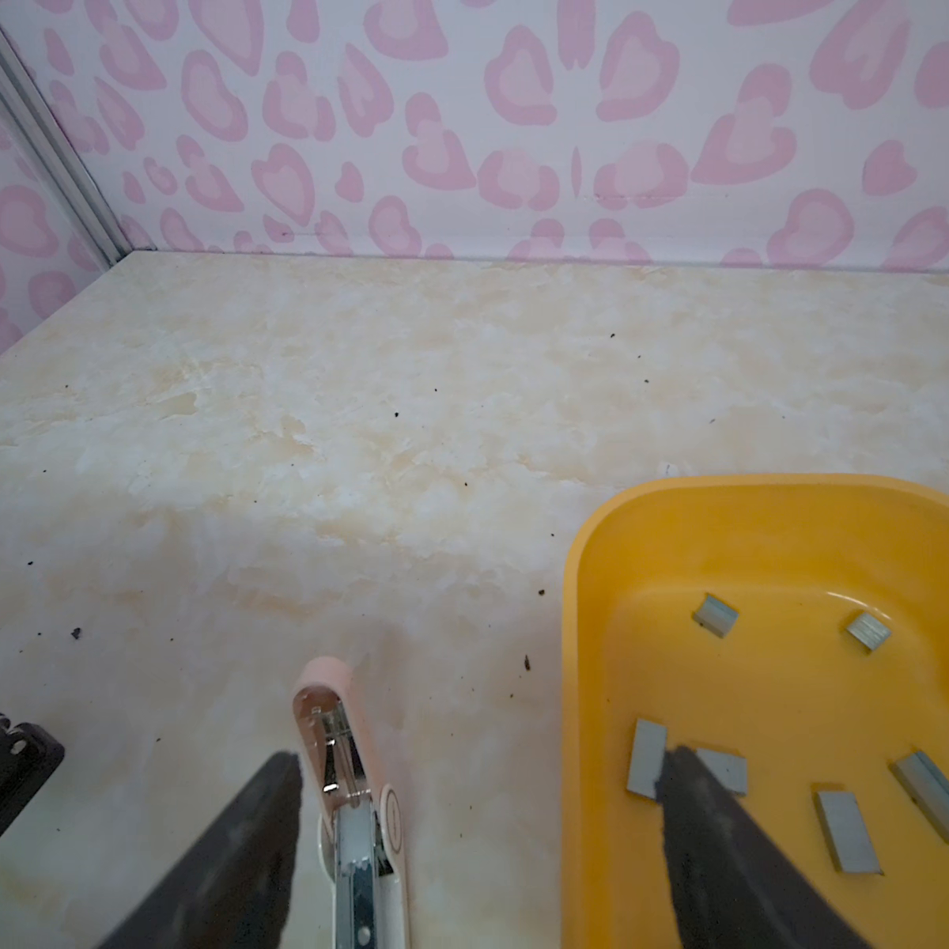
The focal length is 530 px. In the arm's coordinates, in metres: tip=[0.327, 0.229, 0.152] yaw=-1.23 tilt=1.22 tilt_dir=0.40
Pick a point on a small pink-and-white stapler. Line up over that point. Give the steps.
Small pink-and-white stapler: pixel (346, 760)
Spot straight below the gripper: (539, 894)
Gap right in the picture ~ -0.067 m
Gap up in the picture ~ 0.036 m
Picture right, in the arm's axes = (cos(yaw), sin(yaw)) = (cos(-1.23), sin(-1.23)) = (0.334, -0.942)
Picture up, in the arm's axes = (-sin(yaw), cos(yaw)) = (0.942, 0.334)
Move = gap right * picture right + gap up * picture up = -0.067 * (0.334, -0.942) + 0.036 * (0.942, 0.334) = (0.012, 0.075) m
Target = tip + move = (0.327, 0.229) + (0.012, 0.075) = (0.339, 0.304) m
Length of the move = sqrt(0.012**2 + 0.075**2) = 0.076 m
Lined up before the move (within 0.02 m)? 0.076 >= 0.02, so no
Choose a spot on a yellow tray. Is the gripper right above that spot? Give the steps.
Yellow tray: pixel (575, 656)
Spot straight below the gripper: (539, 894)
Gap right in the picture ~ 0.023 m
Gap up in the picture ~ 0.054 m
Picture right, in the arm's axes = (cos(yaw), sin(yaw)) = (cos(-1.23), sin(-1.23)) = (0.334, -0.942)
Picture up, in the arm's axes = (-sin(yaw), cos(yaw)) = (0.942, 0.334)
Move = gap right * picture right + gap up * picture up = 0.023 * (0.334, -0.942) + 0.054 * (0.942, 0.334) = (0.059, -0.004) m
Target = tip + move = (0.327, 0.229) + (0.059, -0.004) = (0.386, 0.225) m
Length of the move = sqrt(0.059**2 + (-0.004)**2) = 0.059 m
Lined up (within 0.02 m)? 0.059 >= 0.02, so no
